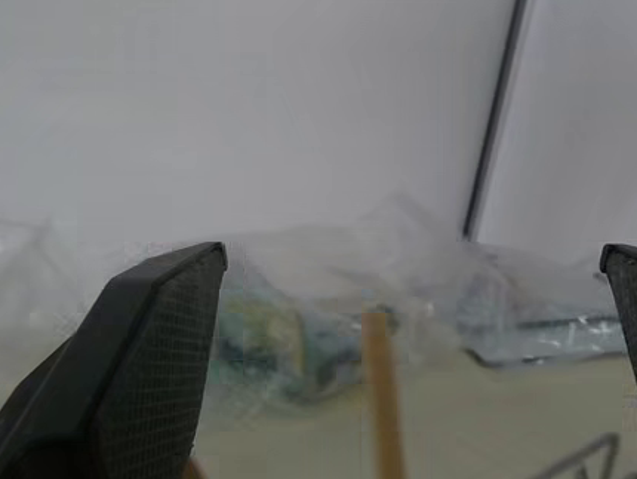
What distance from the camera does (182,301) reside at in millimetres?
85

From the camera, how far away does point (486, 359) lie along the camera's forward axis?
22.89 inches

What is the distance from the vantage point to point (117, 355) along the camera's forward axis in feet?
0.22

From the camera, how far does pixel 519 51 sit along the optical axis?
77.7 cm

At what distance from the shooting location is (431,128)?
2.650 ft

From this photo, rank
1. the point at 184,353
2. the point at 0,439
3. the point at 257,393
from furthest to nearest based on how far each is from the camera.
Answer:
the point at 257,393, the point at 184,353, the point at 0,439

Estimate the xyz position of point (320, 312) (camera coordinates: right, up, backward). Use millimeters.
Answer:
(3, -61, -495)

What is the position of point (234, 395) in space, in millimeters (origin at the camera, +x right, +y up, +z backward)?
(-64, -121, -462)

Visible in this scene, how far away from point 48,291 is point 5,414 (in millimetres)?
434

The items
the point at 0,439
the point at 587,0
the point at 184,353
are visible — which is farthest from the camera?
the point at 587,0

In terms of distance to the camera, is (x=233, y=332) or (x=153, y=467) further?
(x=233, y=332)

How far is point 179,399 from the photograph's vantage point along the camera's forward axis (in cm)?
8.3

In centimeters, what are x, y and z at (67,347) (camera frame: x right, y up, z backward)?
(-2.8, -1.2, -6.8)

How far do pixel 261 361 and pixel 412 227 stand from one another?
29.1 cm

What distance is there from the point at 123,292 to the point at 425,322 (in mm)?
516

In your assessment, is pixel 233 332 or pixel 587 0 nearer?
pixel 233 332

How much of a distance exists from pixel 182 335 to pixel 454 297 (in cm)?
52.1

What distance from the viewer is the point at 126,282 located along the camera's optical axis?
0.08 meters

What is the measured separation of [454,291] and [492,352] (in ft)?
0.24

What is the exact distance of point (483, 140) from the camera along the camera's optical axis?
33.33 inches

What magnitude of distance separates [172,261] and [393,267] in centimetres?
50.4

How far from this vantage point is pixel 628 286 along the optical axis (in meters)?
0.09

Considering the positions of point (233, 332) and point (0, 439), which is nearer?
point (0, 439)
